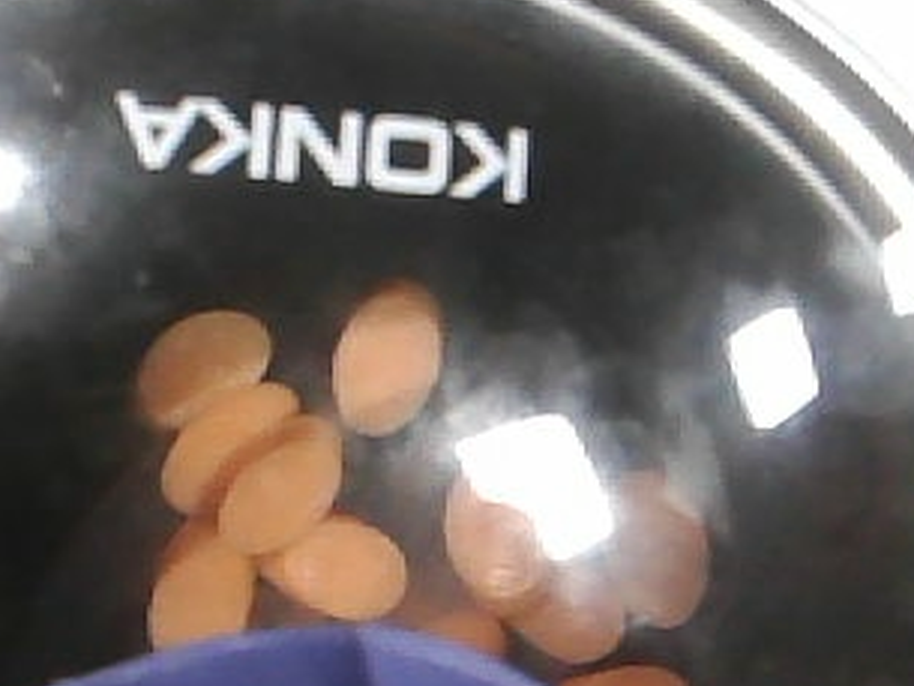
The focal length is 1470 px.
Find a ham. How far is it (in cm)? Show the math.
Pixel: (286, 492)
Endpoints: (228, 543), (340, 439)
Apparent size = sqrt((340 - 228)**2 + (543 - 439)**2) = 153 px
True size ~ 2.5 cm
Distance from the camera = focal length * true size / apparent size = 1470 * 2.5 / 153 = 24.0 cm
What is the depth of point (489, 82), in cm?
19.9
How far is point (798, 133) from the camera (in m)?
0.185
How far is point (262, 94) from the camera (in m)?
0.199
